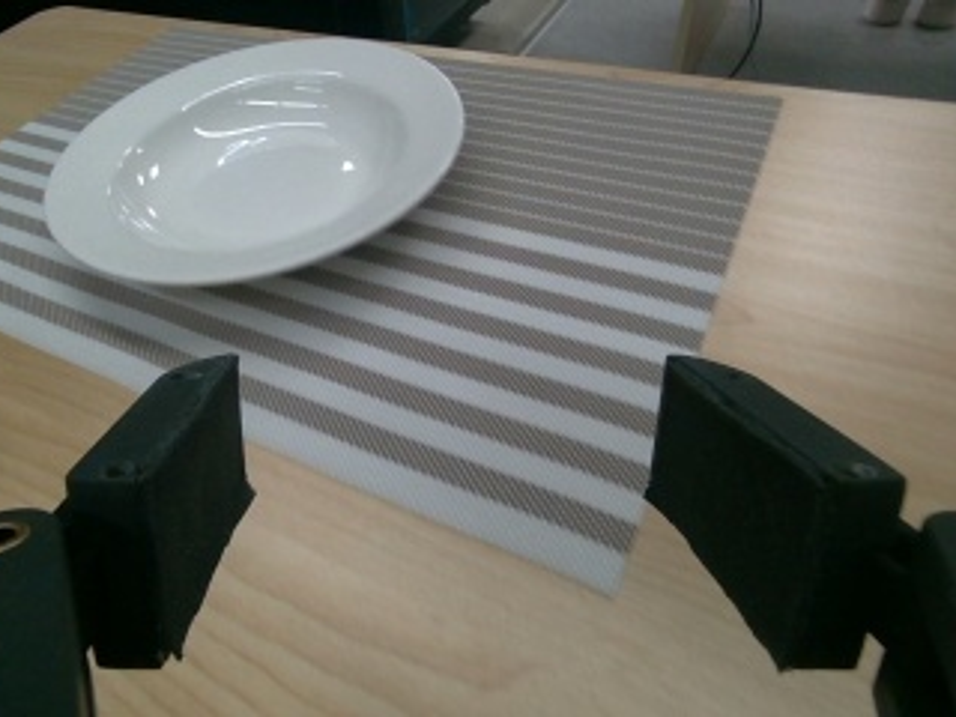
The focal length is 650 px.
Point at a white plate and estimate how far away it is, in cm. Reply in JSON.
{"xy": [276, 150], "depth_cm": 36.7}
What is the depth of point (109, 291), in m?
0.320
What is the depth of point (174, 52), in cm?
49.5
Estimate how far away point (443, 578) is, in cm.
20.6
